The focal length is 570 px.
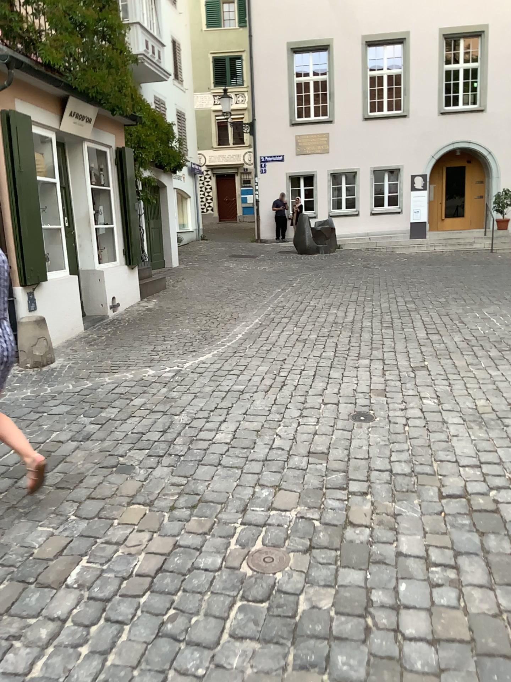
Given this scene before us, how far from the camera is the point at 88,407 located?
4.40m

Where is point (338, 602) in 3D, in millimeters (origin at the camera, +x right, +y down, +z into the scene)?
(318, 1025, 2217)

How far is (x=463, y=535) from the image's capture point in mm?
2627

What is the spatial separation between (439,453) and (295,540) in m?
1.26

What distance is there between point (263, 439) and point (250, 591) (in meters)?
1.50

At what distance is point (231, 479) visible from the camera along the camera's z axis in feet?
10.6

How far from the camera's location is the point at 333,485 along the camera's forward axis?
10.3 ft

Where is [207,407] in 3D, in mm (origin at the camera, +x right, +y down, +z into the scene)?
(-374, 523, 4340)

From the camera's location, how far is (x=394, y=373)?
195 inches

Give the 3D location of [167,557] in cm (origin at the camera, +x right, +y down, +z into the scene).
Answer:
(-40, 97, 254)

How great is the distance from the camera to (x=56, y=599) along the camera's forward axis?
2279mm

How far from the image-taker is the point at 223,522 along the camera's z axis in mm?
2809

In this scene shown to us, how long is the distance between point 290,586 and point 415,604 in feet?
1.62

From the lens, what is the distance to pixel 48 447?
3.71m

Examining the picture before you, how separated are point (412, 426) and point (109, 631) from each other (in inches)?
95.6

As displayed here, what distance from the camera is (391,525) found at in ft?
8.95

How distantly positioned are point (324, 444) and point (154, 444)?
3.64ft
